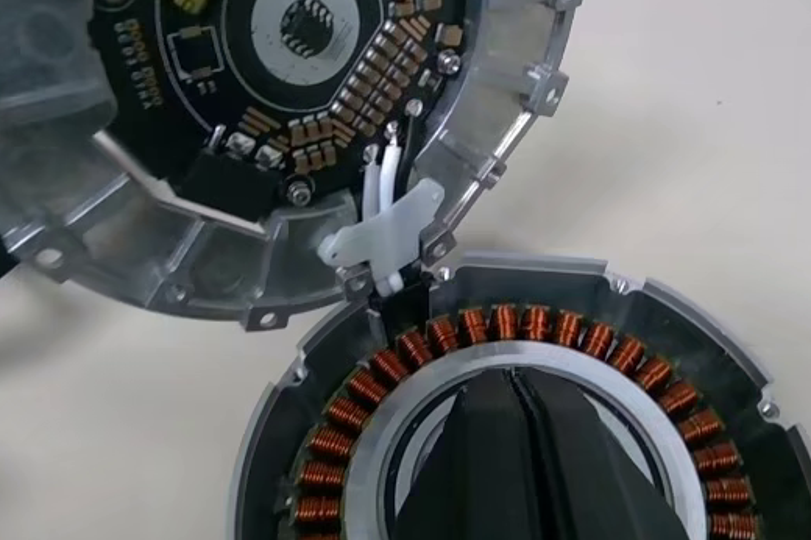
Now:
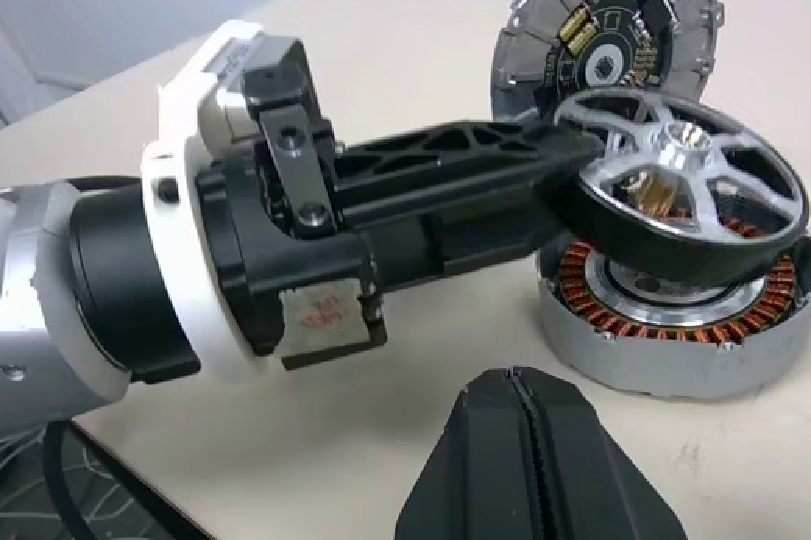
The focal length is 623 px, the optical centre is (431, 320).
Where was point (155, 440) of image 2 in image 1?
out of view
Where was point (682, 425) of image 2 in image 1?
out of view
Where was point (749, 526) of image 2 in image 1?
out of view
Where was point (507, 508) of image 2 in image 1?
on the gripper
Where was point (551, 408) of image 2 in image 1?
on the gripper
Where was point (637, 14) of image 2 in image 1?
out of view
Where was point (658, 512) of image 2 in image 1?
on the gripper
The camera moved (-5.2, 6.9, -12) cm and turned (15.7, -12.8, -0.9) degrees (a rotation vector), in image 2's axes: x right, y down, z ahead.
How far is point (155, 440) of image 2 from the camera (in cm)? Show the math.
Match in image 1: out of view, so can't triangulate
Depth by eye ≈ 23.1 cm
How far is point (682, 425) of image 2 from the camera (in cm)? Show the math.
Match in image 1: out of view, so can't triangulate
Depth by eye ≈ 19.2 cm
